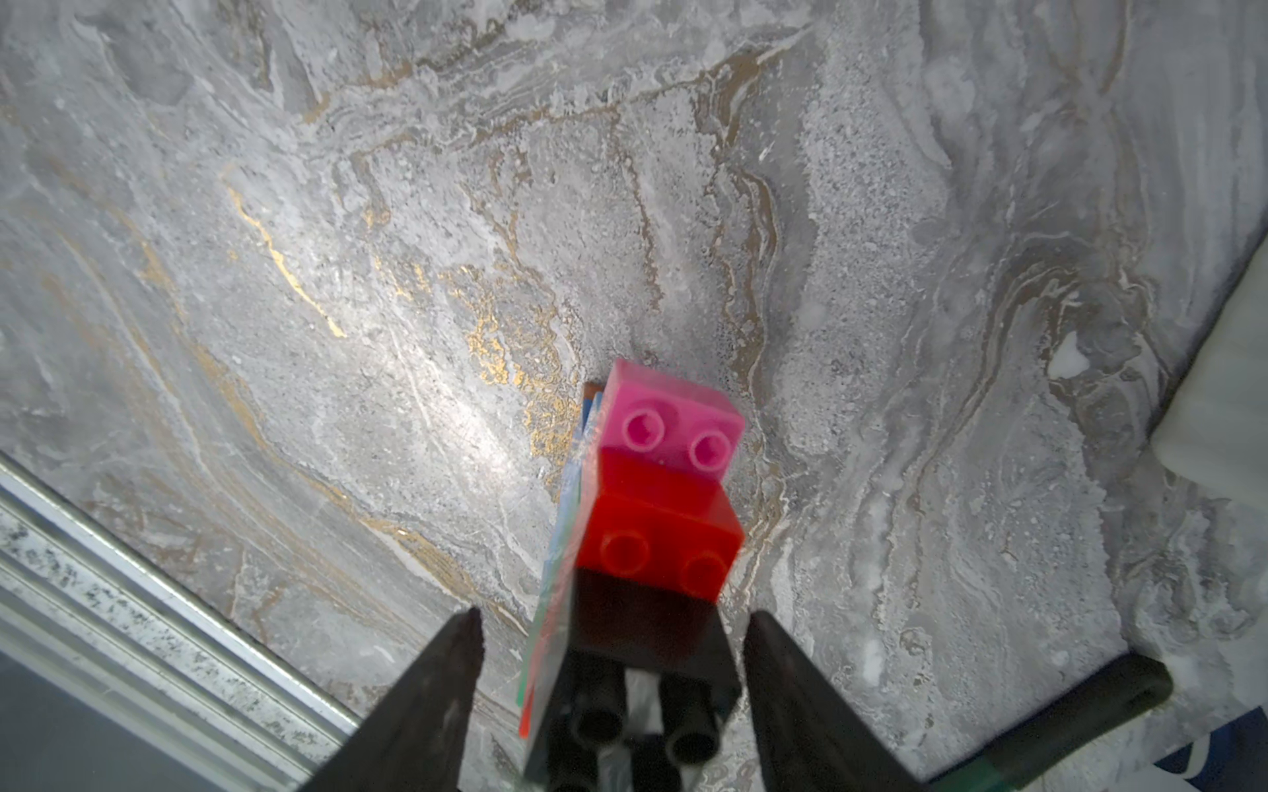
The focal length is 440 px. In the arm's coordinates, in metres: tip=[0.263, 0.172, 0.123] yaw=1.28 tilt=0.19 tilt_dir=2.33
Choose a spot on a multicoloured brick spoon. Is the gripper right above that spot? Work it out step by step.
Multicoloured brick spoon: pixel (660, 521)
Going straight down, the gripper lands at: (618, 640)
Error right in the image ≈ 0.011 m
Error up in the image ≈ 0.020 m
Image right, in the arm's axes = (cos(yaw), sin(yaw)) = (cos(1.28), sin(1.28)) = (0.287, 0.958)
Image up, in the arm's axes = (-sin(yaw), cos(yaw)) = (-0.958, 0.287)
Move = error right · image right + error up · image up = 0.011 · (0.287, 0.958) + 0.020 · (-0.958, 0.287) = (-0.016, 0.016) m
Goal = tip + move = (0.263, 0.172) + (-0.016, 0.016) = (0.247, 0.188) m
Length of the move = √((-0.016)² + 0.016²) = 0.023 m
Lined up (within 0.02 m)? 0.023 ≥ 0.02, so no
